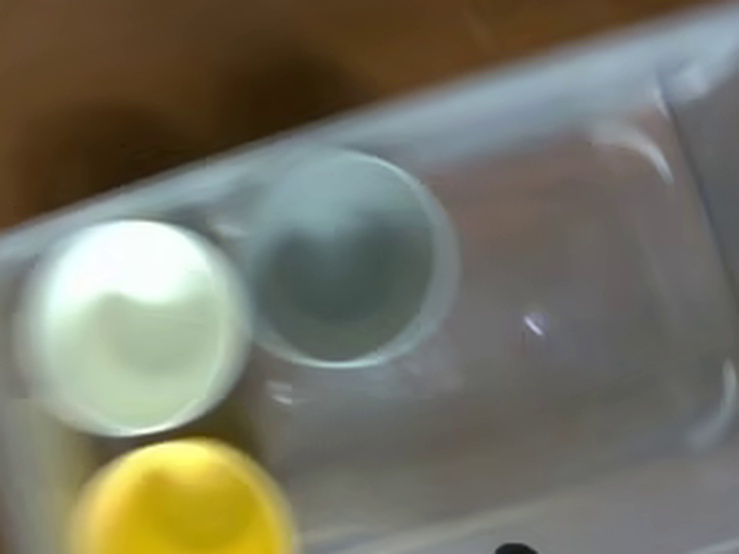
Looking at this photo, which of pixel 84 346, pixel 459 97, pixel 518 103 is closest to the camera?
pixel 84 346

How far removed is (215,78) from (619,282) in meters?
0.210

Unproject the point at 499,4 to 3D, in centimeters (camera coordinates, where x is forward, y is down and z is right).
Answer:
(42.4, -12.8, 5.8)

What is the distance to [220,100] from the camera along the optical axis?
0.408 meters

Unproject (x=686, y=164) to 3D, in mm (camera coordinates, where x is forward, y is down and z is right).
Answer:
(430, -52, 142)

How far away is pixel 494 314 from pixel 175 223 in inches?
6.45

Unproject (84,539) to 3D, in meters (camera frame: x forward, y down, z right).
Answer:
(0.294, 0.093, -0.100)

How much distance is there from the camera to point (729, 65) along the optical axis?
1.266 feet

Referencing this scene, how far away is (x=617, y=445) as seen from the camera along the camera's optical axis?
1.379 feet

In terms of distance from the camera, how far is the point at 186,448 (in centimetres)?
31.8

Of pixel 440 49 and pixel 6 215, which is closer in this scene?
pixel 6 215

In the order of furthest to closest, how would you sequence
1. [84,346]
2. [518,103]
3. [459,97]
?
[518,103] > [459,97] > [84,346]

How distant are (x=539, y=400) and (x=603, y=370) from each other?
0.032 metres

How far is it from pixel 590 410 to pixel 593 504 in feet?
0.139

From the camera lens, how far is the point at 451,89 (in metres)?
0.412

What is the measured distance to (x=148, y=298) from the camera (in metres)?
0.315

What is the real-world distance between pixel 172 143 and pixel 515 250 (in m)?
0.167

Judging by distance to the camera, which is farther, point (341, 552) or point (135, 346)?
point (341, 552)

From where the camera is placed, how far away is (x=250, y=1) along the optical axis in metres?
0.412

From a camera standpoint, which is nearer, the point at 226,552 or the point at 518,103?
the point at 226,552

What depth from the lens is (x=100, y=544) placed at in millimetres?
296

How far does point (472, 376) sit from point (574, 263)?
0.228 ft

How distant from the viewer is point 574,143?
1.394ft
